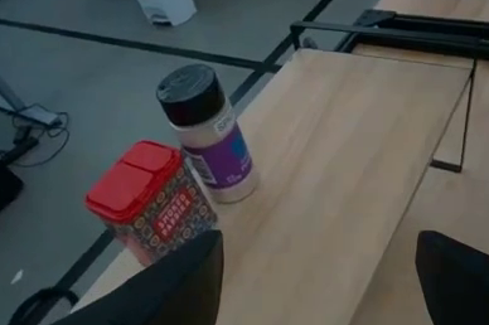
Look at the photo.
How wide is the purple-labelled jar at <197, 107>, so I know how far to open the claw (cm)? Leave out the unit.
4.4

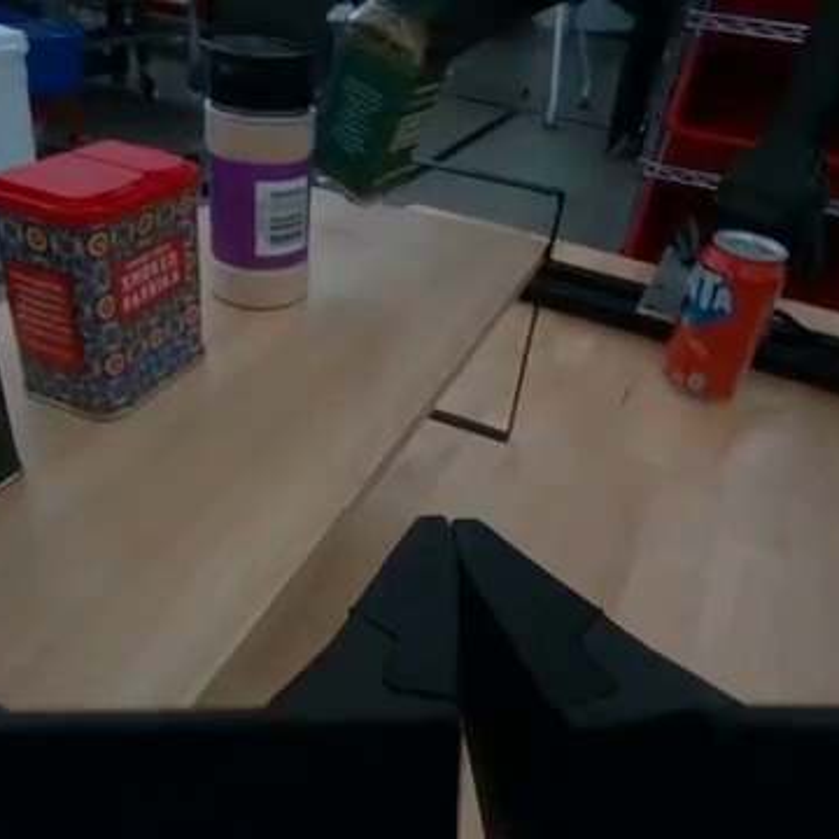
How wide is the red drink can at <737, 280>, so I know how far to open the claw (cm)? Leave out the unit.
6.3

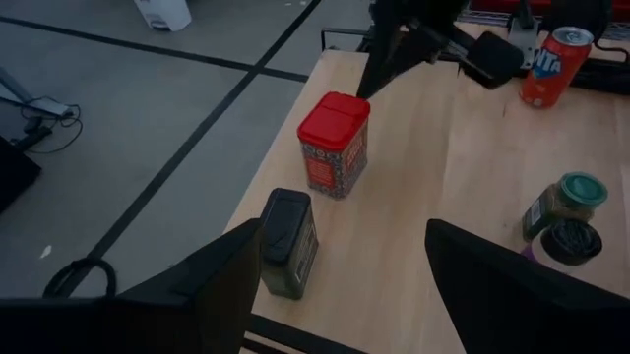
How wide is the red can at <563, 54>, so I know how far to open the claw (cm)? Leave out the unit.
6.9

